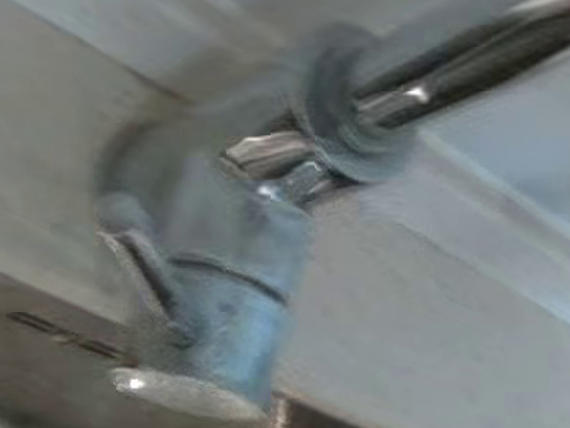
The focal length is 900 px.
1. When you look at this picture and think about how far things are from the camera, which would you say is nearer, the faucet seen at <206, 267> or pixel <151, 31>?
the faucet seen at <206, 267>
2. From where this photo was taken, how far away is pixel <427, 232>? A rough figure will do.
369 millimeters
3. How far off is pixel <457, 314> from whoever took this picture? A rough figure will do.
378 millimeters
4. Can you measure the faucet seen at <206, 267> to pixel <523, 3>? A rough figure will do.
106 millimeters
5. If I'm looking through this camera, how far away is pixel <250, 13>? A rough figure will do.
316 millimeters
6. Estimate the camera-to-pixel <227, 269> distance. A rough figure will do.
244 millimeters
